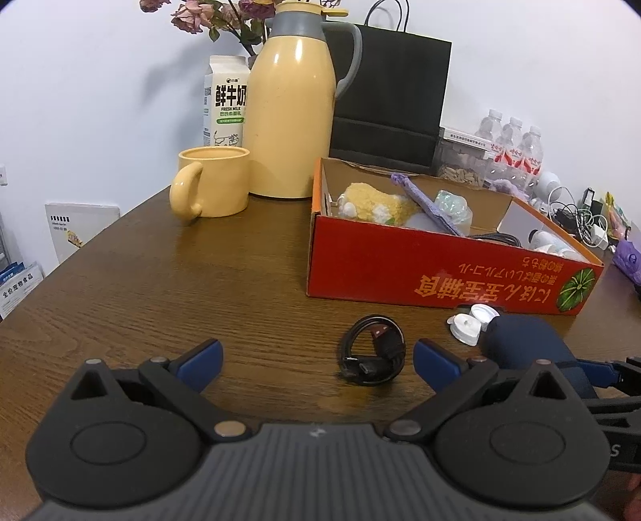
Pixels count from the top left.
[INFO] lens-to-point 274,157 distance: 40.3 cm
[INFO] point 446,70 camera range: 42.9 cm
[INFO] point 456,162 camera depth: 51.6 cm
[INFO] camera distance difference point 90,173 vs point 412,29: 21.5 cm
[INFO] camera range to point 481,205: 41.8 cm
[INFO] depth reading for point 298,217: 38.3 cm
